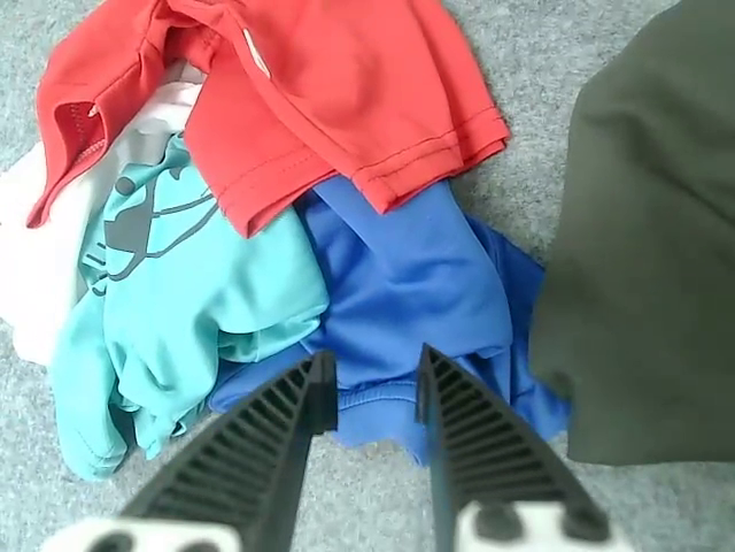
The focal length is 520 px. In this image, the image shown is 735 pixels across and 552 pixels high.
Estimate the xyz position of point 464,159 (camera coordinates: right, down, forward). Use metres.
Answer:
(0.051, -0.061, 0.267)

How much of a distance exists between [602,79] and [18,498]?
409 mm

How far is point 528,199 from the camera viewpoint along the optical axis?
25.9cm

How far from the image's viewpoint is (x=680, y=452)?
21.8 cm

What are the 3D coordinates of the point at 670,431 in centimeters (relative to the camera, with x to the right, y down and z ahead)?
(12.8, 6.5, 21.8)

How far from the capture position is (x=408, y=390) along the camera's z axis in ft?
0.738

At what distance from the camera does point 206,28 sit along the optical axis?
10.37 inches

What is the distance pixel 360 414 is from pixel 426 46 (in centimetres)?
17.9

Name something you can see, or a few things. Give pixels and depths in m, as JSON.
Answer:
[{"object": "turquoise shirt", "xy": [196, 299], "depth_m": 0.229}, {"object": "pale shirt", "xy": [46, 254], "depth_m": 0.284}]

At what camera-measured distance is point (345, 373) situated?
0.250m

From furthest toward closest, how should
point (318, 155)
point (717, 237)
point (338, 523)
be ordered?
1. point (338, 523)
2. point (717, 237)
3. point (318, 155)

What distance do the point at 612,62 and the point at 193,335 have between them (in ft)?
0.789

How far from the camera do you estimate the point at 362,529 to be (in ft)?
0.834

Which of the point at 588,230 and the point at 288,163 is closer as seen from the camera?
the point at 288,163

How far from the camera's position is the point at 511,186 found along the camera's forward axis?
263 mm

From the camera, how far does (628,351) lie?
0.222 meters

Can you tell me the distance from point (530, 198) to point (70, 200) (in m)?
0.236

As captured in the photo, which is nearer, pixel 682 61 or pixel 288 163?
pixel 288 163
